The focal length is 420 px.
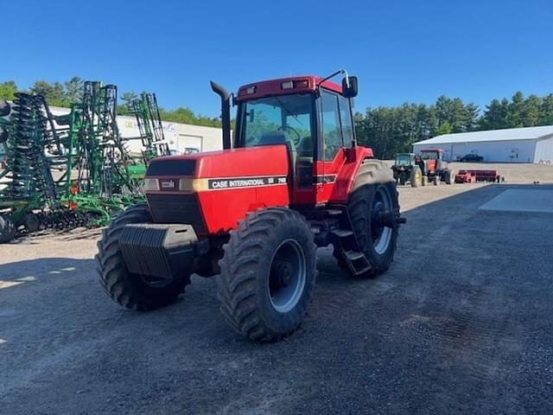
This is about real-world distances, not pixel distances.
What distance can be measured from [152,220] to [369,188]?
276 centimetres

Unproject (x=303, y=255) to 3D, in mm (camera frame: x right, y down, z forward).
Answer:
(262, 462, 4035)

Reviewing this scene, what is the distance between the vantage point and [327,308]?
457cm

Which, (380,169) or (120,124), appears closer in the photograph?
(380,169)

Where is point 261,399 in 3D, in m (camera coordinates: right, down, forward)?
(-0.10, 1.30, 2.84)

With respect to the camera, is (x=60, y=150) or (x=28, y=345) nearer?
(x=28, y=345)

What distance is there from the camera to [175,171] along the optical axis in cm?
379

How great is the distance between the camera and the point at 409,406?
8.94ft

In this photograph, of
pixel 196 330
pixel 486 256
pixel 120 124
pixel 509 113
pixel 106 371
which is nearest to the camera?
pixel 106 371

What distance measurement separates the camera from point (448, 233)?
353 inches

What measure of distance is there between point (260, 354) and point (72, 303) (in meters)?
2.67

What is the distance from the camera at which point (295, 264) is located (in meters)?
4.08

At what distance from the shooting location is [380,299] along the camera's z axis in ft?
15.9

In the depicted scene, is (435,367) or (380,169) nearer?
(435,367)

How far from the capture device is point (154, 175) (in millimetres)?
3955

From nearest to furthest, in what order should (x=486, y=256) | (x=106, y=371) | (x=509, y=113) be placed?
(x=106, y=371) < (x=486, y=256) < (x=509, y=113)

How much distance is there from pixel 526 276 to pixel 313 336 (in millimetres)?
3702

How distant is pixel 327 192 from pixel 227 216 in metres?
1.63

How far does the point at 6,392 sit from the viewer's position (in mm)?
2975

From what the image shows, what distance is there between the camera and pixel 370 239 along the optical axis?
5.39 metres

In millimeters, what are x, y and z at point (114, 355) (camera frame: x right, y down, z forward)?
(-1365, 1248, 3525)

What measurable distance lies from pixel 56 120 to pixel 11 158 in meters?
1.38

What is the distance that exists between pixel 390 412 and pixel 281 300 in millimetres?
1515
